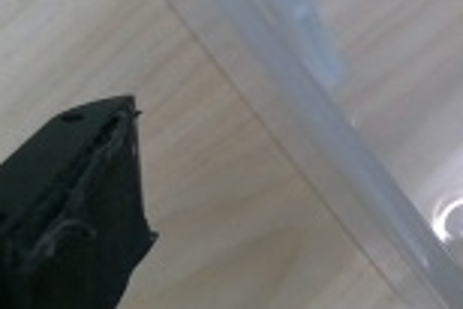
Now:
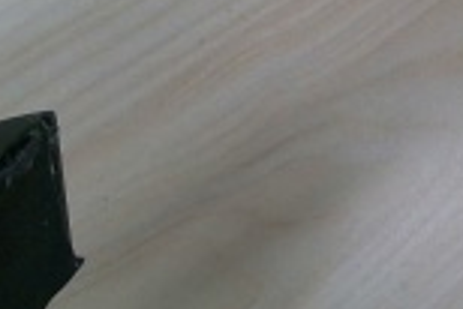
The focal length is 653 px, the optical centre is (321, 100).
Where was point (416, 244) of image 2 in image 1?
out of view
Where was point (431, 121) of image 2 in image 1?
out of view
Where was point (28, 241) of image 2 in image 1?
on the gripper
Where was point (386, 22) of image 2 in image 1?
hidden
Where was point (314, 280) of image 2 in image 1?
out of view
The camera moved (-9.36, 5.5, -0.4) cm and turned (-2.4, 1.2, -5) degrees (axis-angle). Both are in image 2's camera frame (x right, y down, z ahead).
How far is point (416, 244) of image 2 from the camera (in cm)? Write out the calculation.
Same point in image 1: out of view, so can't triangulate
Depth ≈ 17.7 cm
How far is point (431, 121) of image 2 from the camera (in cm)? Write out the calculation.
Same point in image 1: out of view, so can't triangulate
Depth ≈ 18.1 cm
